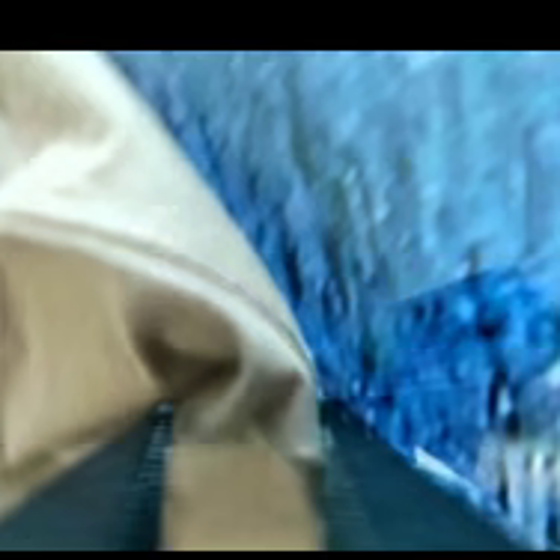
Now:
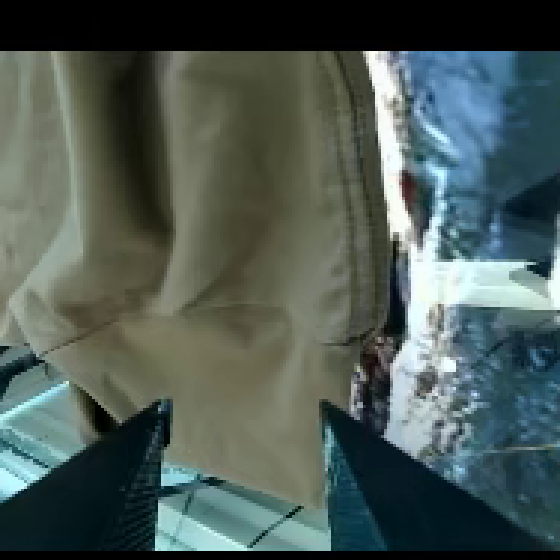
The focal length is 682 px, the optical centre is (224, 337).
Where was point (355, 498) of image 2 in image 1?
on the gripper
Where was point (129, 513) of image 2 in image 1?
on the gripper
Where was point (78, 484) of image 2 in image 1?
on the gripper
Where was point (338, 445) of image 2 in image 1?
on the gripper
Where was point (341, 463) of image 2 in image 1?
on the gripper
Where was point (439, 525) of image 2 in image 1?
on the gripper
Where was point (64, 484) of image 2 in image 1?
on the gripper
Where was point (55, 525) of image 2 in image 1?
on the gripper
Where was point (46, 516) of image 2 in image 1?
on the gripper
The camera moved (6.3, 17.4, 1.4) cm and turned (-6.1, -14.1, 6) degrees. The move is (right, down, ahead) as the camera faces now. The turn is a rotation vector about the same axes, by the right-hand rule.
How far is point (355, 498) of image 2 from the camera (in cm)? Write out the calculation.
Same point in image 1: it moves with the camera, so can't triangulate
Depth by eye ≈ 13.1 cm
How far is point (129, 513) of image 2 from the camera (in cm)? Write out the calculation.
Same point in image 1: it moves with the camera, so can't triangulate
Depth by eye ≈ 12.8 cm
